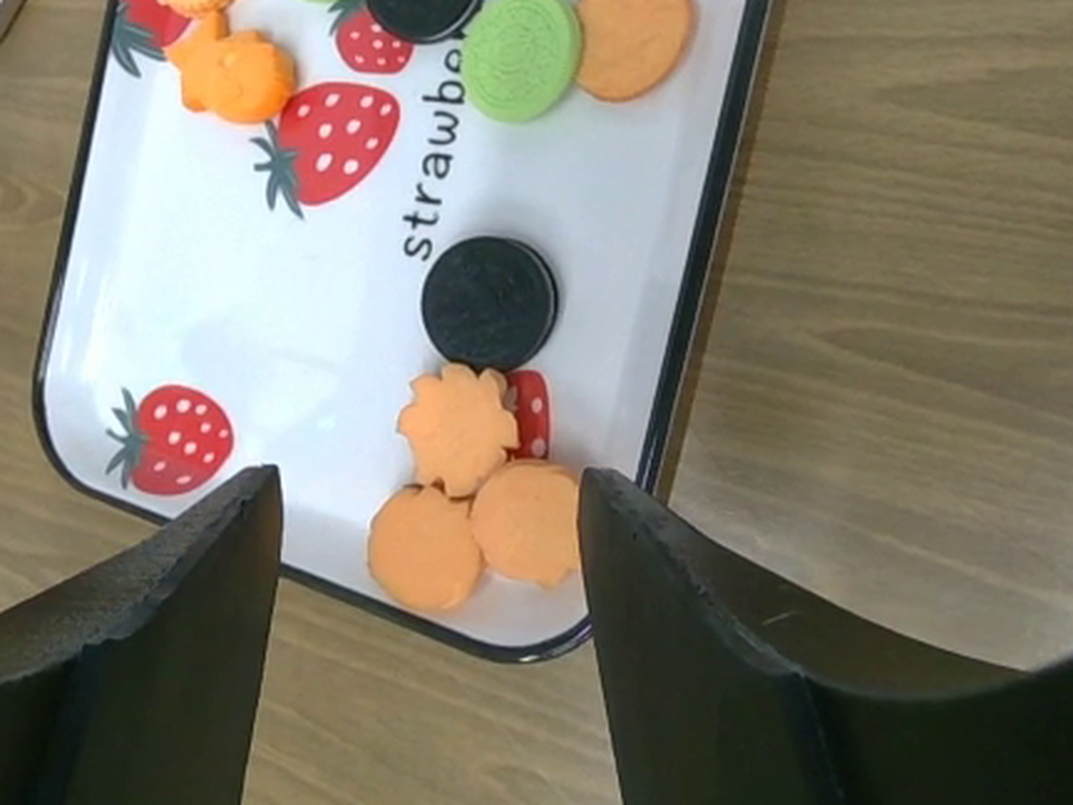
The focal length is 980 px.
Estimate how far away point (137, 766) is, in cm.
8.2
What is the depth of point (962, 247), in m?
0.269
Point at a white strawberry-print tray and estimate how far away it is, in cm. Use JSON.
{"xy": [234, 321], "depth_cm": 38.0}
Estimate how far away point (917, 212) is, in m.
0.275
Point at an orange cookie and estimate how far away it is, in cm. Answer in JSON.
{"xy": [637, 16], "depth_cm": 30.2}
